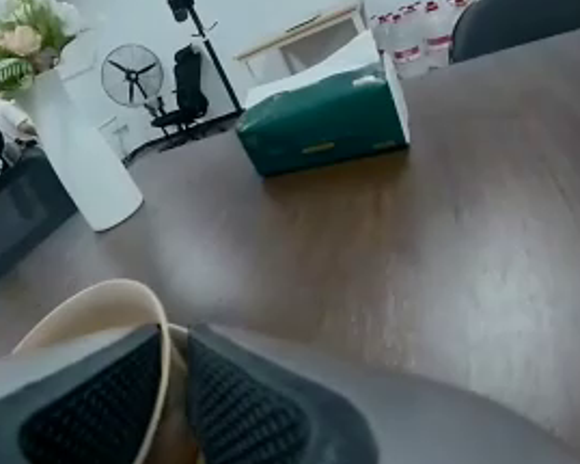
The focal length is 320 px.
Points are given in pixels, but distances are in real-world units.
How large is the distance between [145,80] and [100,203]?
3.404 meters

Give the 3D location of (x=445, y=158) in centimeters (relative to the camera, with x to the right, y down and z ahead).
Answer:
(12.6, -5.4, 26.3)

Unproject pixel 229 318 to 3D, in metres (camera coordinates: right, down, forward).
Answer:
(-0.037, 0.057, 0.213)

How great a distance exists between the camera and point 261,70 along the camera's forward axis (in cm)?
293.4

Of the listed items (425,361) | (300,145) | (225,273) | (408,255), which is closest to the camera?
(425,361)

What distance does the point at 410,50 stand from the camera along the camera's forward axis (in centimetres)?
225.8

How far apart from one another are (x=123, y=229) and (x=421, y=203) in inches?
13.36

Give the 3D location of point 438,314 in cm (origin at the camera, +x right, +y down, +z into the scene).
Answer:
(7.4, 4.1, 16.8)

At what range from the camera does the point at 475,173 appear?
23.6cm

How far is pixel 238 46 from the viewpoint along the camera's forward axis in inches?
109.95

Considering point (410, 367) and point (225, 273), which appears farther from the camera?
point (225, 273)

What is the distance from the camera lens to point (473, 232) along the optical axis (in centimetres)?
19.9

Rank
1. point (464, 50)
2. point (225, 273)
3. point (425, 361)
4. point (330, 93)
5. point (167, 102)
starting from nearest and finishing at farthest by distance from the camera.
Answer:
point (425, 361) → point (225, 273) → point (330, 93) → point (464, 50) → point (167, 102)

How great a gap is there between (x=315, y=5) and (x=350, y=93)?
2.777m

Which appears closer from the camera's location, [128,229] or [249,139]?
[249,139]

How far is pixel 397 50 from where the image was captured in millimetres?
2326

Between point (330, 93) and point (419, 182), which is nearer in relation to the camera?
point (419, 182)

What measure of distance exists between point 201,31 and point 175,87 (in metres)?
1.146

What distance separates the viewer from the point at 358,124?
289mm

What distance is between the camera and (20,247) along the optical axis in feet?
1.896

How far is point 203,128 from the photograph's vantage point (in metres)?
3.329

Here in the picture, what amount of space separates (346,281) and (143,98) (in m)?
3.684

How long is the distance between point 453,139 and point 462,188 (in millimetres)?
71
